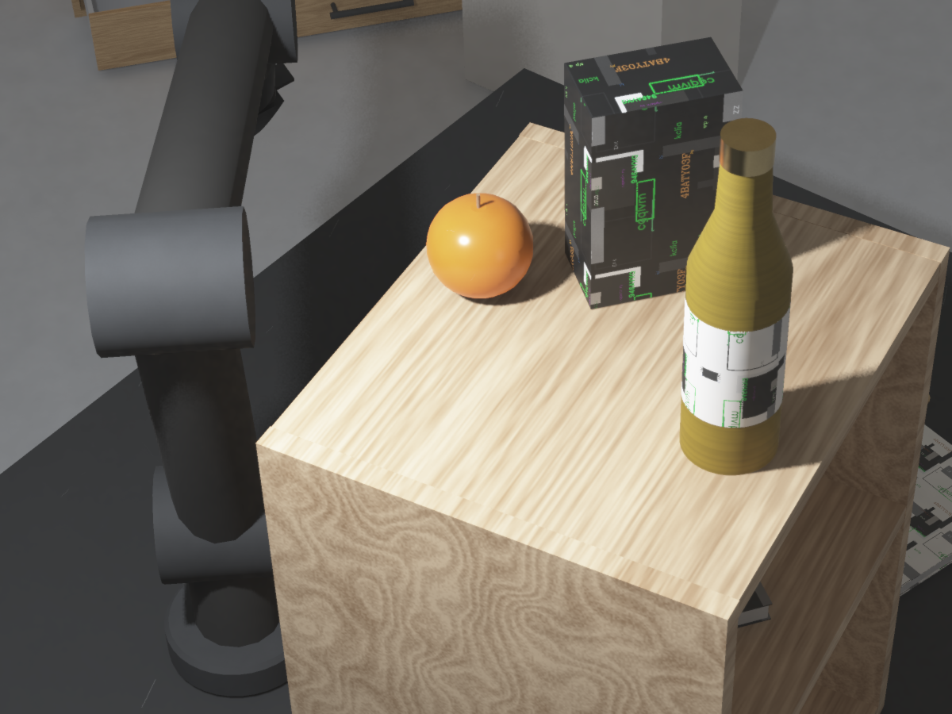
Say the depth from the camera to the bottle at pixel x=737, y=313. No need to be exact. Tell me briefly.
It's 4 feet away.
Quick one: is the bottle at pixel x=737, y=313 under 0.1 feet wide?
No.
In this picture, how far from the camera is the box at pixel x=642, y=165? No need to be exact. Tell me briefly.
I'd say 5 feet.
